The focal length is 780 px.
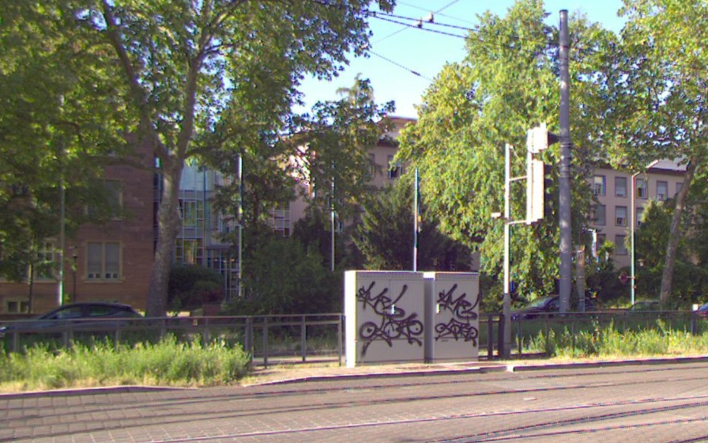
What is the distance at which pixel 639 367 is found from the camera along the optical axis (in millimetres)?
13146

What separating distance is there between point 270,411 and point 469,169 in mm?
40804

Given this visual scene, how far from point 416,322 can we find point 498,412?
5.98m

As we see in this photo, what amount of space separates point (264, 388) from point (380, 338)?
3579 millimetres

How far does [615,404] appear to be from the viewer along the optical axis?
29.2 feet

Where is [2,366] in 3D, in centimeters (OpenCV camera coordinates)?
(-501, 204, 1189)

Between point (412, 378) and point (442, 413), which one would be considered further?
point (412, 378)

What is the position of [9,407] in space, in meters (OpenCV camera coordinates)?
(-4.16, 2.20, 10.02)

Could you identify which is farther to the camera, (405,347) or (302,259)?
(302,259)

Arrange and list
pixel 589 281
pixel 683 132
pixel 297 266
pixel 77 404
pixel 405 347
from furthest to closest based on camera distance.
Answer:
pixel 589 281 > pixel 683 132 > pixel 297 266 > pixel 405 347 > pixel 77 404

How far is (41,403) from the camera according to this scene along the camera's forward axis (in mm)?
10405

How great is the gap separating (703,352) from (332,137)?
1412 centimetres

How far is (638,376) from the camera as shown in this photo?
39.0 ft

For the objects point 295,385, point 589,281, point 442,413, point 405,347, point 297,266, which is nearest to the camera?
point 442,413

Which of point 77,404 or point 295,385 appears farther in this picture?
point 295,385

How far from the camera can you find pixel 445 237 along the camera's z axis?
2703 inches

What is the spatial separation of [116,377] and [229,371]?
168cm

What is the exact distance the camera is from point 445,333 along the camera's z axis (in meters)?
14.8

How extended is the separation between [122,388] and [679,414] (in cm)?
757

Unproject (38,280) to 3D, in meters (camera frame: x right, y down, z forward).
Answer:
(-20.82, 3.91, 55.16)

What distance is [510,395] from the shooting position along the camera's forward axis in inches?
394

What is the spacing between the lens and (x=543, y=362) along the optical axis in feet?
45.7

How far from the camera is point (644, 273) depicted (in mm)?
51898
